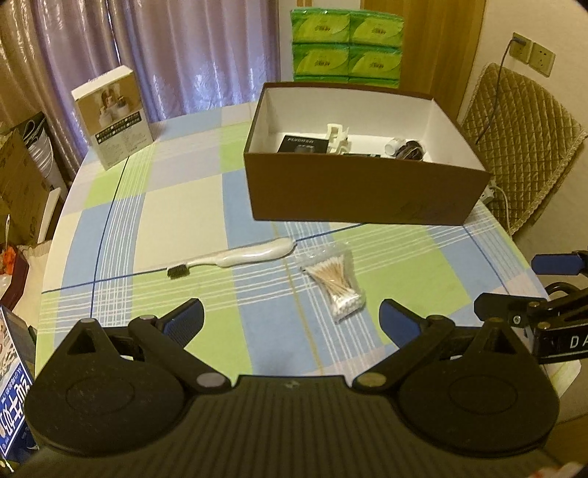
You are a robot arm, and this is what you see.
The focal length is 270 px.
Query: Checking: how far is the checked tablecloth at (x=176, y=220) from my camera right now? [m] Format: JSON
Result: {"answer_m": 0.405}
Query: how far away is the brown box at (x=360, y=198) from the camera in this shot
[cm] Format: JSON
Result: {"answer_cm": 35.8}
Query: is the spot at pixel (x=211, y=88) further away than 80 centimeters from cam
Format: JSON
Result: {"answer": true}
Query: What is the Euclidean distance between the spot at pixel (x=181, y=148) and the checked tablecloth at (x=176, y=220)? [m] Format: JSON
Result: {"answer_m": 0.209}
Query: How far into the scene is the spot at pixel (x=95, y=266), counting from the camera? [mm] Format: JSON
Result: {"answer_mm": 348}
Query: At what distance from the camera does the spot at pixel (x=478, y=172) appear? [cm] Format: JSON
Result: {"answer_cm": 30.1}
